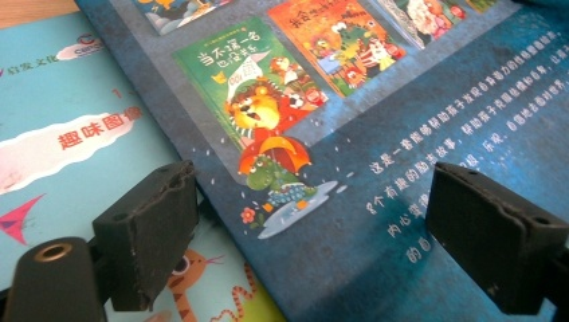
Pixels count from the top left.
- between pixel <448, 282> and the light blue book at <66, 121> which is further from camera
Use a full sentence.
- Of pixel <448, 282> and the light blue book at <66, 121>, the camera is farther from the light blue book at <66, 121>.
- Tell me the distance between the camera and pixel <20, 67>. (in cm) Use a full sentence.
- The distance from the camera to pixel <20, 67> comes out to 11.7cm.
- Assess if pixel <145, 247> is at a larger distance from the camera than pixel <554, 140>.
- no
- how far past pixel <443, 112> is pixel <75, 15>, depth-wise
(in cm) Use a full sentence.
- The offset in depth of pixel <75, 15> relative to pixel <443, 112> is 2.5cm.
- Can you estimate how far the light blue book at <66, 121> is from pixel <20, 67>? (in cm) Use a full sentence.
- The actual distance between pixel <20, 67> and the light blue book at <66, 121> is close to 3.3cm.
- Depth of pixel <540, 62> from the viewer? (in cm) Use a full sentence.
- From the viewpoint of this photo, pixel <540, 62> is 12.7cm away.
